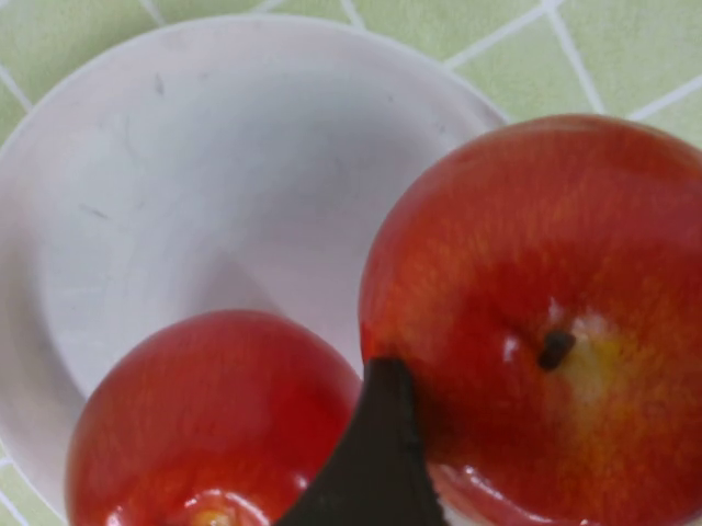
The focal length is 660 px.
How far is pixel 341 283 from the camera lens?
20.7cm

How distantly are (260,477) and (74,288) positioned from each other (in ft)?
0.375

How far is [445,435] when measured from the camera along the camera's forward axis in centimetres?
10.5

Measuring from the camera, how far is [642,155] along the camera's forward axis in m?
0.102

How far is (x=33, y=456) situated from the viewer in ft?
0.701

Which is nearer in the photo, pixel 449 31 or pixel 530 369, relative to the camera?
pixel 530 369

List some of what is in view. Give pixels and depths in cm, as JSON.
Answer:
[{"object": "held apple", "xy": [548, 318], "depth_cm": 10.0}]

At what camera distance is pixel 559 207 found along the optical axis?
0.099 m

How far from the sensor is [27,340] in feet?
0.695

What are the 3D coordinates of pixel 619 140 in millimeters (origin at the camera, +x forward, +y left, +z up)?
(104, -42, 20)

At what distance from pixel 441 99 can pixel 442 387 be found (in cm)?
10.6

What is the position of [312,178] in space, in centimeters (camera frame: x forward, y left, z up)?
(19.9, 1.0, 2.8)

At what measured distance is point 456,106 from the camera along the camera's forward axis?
185 millimetres

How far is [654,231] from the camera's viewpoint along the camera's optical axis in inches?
3.80

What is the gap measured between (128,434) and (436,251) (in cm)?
7.5

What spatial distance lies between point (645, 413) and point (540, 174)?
0.039 metres

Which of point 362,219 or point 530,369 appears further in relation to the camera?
point 362,219

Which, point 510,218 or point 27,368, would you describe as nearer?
point 510,218
